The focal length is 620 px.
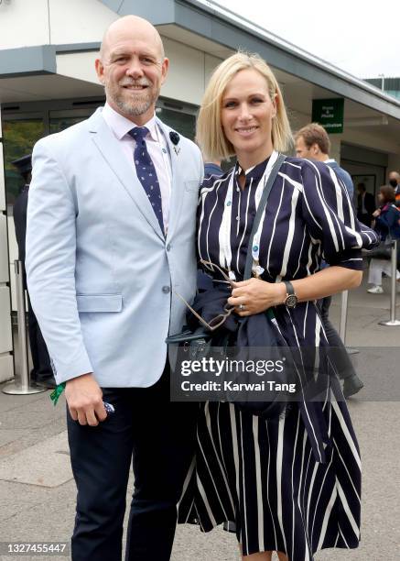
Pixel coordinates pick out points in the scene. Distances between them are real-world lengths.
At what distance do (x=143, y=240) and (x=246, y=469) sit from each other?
0.86 metres

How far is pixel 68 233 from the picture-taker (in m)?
1.95

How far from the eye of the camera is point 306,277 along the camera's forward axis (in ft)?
6.86

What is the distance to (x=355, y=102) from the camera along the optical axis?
12.4 meters

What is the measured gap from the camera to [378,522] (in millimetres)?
3043

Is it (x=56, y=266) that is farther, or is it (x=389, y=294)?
(x=389, y=294)

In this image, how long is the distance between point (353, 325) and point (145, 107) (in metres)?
6.64

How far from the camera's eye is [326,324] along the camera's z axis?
248 centimetres

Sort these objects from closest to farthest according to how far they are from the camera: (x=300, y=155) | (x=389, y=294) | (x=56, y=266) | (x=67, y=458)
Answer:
(x=56, y=266) < (x=67, y=458) < (x=300, y=155) < (x=389, y=294)

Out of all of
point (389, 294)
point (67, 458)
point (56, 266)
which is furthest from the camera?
point (389, 294)

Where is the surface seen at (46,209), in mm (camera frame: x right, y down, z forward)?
(-476, -220, 1931)

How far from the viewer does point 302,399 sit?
6.78 ft

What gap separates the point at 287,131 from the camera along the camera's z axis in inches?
89.5

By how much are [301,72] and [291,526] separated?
875 cm

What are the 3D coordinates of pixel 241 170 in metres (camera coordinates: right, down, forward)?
(0.14, -0.38, 2.19)

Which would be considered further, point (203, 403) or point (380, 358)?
point (380, 358)

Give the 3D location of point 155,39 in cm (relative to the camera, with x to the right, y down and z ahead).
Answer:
(-15, -81, 210)

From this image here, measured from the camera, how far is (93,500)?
6.54 ft

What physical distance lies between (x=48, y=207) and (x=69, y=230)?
3.7 inches

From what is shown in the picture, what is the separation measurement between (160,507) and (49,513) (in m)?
1.13

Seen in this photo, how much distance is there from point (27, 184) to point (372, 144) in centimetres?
1669

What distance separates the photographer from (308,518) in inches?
85.3

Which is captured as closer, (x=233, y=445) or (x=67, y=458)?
(x=233, y=445)
